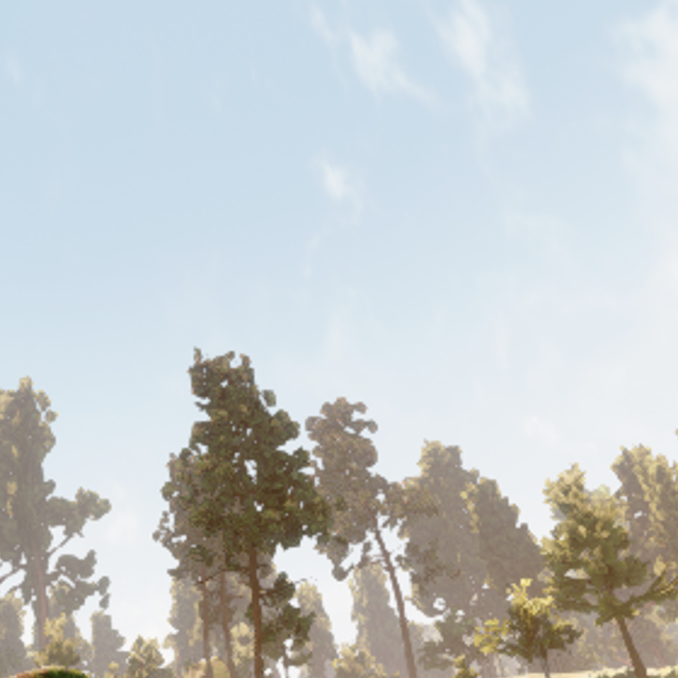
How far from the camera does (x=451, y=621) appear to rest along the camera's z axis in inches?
3006

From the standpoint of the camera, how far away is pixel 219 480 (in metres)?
38.1

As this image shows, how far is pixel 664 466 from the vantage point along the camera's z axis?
273 ft

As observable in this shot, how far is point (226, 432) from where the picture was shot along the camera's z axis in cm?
3986

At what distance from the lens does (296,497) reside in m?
39.5

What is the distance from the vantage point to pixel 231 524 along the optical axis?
3724 cm

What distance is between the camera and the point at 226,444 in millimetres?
39460
